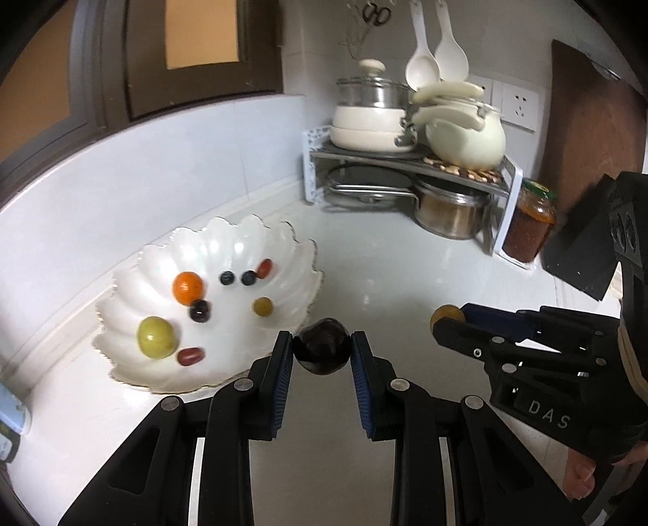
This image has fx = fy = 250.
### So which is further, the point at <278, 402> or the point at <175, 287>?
Probably the point at <175, 287>.

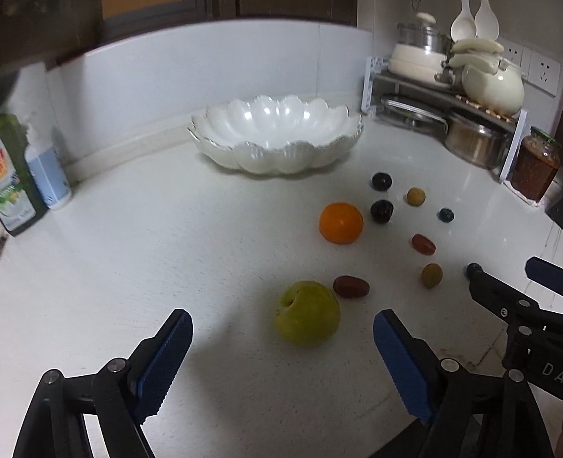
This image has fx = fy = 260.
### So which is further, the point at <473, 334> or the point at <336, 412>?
Probably the point at <473, 334>.

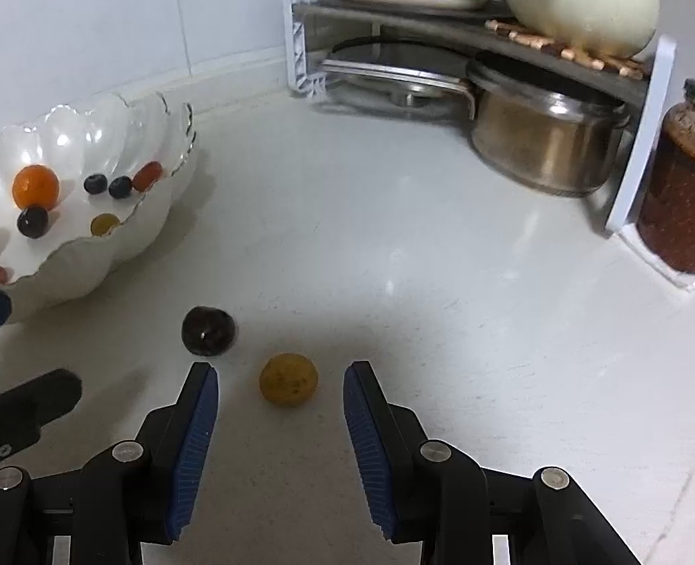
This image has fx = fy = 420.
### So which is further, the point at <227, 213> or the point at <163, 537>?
Probably the point at <227, 213>.

